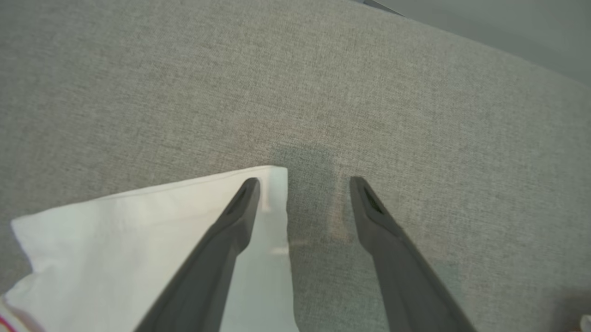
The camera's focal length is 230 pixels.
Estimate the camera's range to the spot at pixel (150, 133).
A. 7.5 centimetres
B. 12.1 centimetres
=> B
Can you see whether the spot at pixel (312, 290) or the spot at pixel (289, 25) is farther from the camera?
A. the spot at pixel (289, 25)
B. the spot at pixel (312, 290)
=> A
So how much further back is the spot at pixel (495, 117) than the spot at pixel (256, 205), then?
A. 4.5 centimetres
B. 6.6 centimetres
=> A
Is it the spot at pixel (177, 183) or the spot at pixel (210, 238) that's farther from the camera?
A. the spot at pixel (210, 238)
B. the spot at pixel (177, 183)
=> B
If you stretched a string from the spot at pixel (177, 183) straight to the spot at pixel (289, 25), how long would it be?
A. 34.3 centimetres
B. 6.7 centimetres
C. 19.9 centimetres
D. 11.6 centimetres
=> D
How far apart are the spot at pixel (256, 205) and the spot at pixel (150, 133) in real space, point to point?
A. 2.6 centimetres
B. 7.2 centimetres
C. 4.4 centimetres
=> B
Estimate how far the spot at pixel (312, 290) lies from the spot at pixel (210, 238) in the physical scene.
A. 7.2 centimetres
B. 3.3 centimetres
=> A
